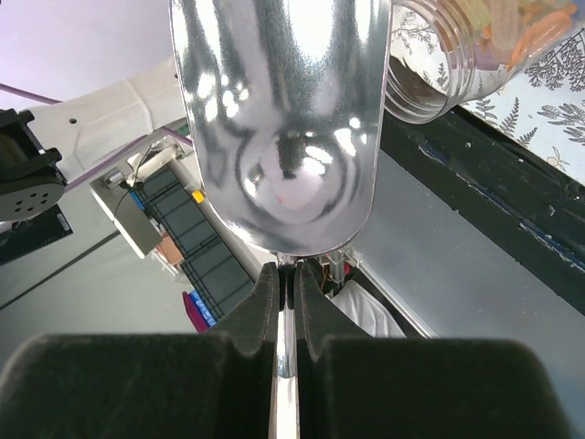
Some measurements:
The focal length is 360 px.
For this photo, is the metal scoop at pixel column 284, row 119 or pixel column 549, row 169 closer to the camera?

The metal scoop at pixel column 284, row 119.

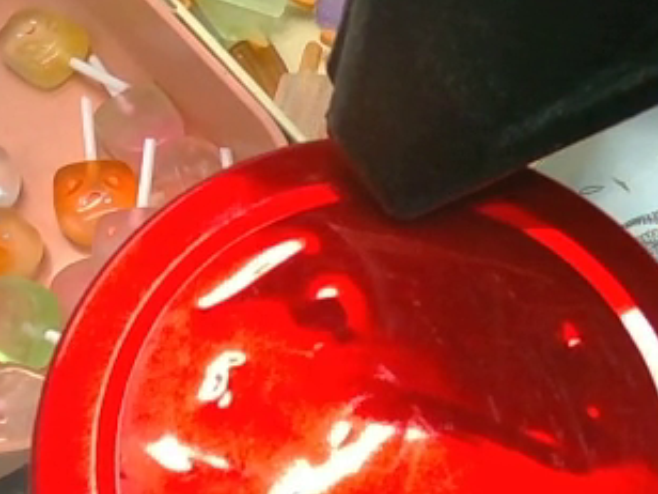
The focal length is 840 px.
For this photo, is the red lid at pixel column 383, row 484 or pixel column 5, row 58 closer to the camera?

The red lid at pixel column 383, row 484.

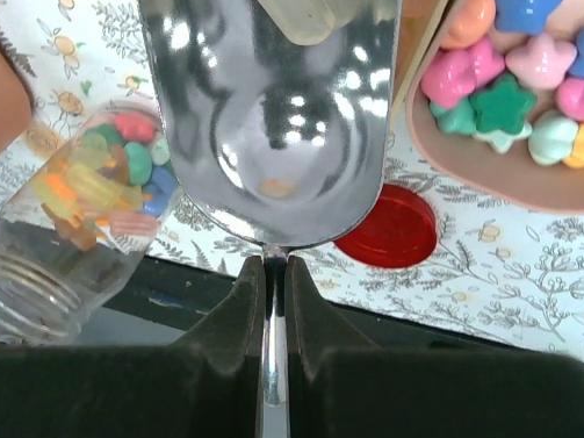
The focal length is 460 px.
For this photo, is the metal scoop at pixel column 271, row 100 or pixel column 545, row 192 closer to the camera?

The metal scoop at pixel column 271, row 100.

